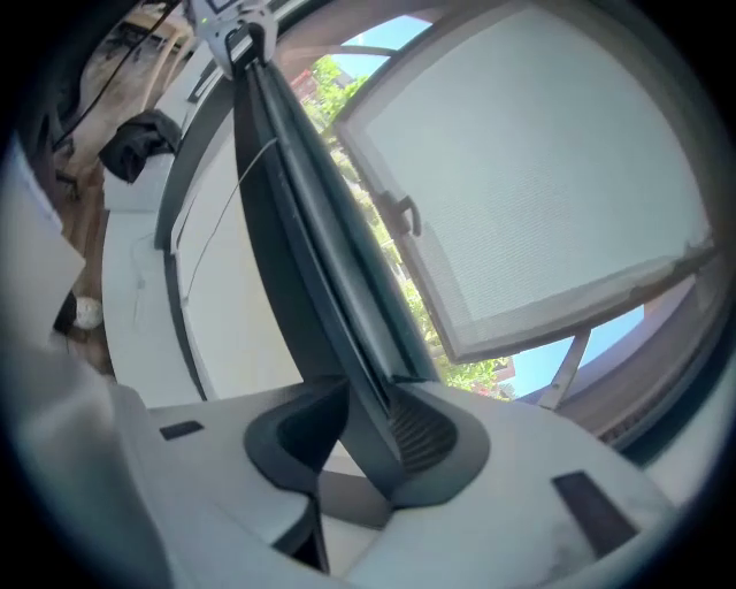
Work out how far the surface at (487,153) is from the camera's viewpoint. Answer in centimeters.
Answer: Approximately 25.6cm
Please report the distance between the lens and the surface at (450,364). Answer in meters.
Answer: Approximately 0.394m
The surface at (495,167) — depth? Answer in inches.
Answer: Approximately 10.1in
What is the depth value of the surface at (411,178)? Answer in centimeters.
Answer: Approximately 37.0cm
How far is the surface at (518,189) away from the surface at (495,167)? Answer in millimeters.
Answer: Approximately 63mm
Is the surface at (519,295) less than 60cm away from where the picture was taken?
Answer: Yes
